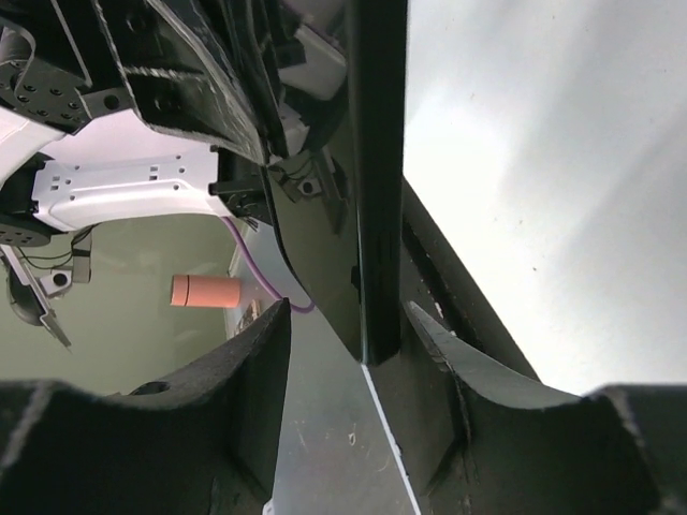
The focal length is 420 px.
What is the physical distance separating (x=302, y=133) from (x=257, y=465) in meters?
0.096

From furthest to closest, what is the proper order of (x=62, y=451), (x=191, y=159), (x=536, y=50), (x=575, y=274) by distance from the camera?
(x=191, y=159) → (x=536, y=50) → (x=575, y=274) → (x=62, y=451)

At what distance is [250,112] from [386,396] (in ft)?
1.057

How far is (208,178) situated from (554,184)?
316 millimetres

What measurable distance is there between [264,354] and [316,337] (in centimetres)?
45.5

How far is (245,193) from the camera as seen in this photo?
0.416 metres

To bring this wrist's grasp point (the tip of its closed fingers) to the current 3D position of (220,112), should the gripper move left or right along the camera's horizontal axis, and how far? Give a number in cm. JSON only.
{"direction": "left", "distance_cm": 4.5}

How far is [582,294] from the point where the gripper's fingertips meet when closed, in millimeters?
167

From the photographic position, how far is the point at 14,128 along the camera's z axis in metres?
0.296

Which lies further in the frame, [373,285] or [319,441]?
[319,441]

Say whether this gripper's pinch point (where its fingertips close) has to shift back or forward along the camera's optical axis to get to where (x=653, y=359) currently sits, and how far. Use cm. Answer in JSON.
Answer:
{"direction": "forward", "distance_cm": 5.8}

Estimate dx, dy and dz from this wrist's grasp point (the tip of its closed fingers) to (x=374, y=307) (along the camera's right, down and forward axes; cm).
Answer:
(0.9, -0.3, -2.7)

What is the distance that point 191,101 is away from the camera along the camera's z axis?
0.167 metres

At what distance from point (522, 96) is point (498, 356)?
0.608 feet

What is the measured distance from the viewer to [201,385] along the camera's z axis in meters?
0.075

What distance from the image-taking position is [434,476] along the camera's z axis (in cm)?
9.0

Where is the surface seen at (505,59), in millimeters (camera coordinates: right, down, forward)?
(117, -150, 311)

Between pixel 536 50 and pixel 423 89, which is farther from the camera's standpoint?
pixel 423 89

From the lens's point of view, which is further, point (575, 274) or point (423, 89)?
point (423, 89)

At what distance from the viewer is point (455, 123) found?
0.353 meters

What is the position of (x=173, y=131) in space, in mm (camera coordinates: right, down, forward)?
(-73, -54, 174)

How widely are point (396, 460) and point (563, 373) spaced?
0.623ft

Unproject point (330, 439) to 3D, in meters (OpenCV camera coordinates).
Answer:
(-0.021, 0.209, 0.488)

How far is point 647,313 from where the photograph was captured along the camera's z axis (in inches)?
8.35

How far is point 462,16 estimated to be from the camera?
1.170 feet

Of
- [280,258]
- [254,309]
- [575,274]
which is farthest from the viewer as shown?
[254,309]

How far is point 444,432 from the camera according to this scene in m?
0.079
